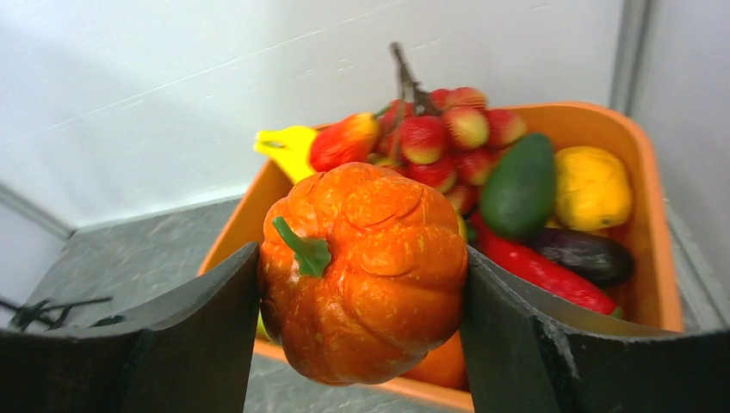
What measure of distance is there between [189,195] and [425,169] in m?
0.626

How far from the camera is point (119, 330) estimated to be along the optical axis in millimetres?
63

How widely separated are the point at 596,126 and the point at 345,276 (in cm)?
31.4

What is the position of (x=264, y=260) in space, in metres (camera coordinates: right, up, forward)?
(-0.034, -0.018, 0.130)

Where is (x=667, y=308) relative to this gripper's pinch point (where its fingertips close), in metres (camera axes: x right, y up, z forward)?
(0.173, -0.040, 0.058)

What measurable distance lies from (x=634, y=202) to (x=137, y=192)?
33.81 inches

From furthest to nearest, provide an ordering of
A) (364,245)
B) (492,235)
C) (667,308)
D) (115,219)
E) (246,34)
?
(115,219) → (246,34) → (492,235) → (667,308) → (364,245)

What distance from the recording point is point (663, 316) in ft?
0.680

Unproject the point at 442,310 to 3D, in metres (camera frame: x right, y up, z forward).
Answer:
(0.024, -0.030, 0.110)

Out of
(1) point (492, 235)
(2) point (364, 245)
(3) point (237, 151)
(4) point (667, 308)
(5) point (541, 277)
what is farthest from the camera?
(3) point (237, 151)

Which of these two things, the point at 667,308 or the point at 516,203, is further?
the point at 516,203

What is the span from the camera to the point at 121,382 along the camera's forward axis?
5.9 centimetres

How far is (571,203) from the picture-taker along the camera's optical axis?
29.5cm

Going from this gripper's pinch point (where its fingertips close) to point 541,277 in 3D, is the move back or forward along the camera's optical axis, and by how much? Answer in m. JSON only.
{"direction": "forward", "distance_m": 0.124}

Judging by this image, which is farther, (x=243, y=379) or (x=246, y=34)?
(x=246, y=34)

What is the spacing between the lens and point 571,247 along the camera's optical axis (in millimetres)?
289

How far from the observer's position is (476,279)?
114 mm

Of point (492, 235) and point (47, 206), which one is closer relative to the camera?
point (492, 235)

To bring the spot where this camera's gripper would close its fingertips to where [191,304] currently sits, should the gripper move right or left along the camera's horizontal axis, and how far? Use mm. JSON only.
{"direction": "left", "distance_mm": 38}

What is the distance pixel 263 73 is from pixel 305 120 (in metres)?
0.096

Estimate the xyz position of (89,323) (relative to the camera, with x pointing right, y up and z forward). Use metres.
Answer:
(-0.482, -0.204, 0.648)

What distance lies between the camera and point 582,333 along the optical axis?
2.38 inches

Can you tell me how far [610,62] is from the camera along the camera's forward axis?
0.487m

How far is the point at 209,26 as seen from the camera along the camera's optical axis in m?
0.505

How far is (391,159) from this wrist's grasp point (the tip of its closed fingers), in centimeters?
20.1

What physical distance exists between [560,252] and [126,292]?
70.1cm

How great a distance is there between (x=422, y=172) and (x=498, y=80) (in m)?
0.295
